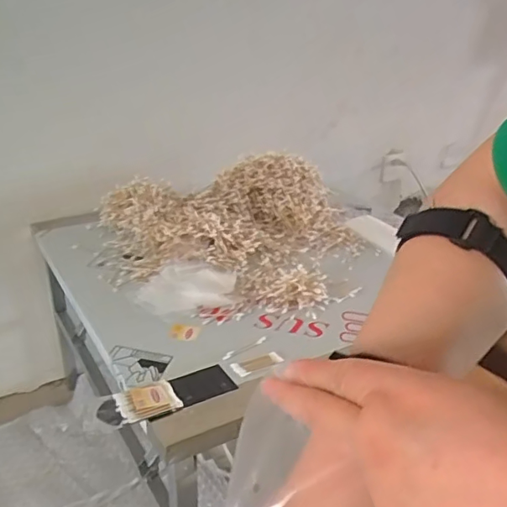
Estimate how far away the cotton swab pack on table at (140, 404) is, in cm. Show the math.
Opposite edges: (96, 417), (176, 393)
True size ≈ 10.5 cm
Size in the image = √((176 - 96)² + (417 - 393)²) = 84 px
Focal length ≈ 530 px
Distance = focal length · true size / size in the image = 530 · 10.5 / 84 = 66.2 cm
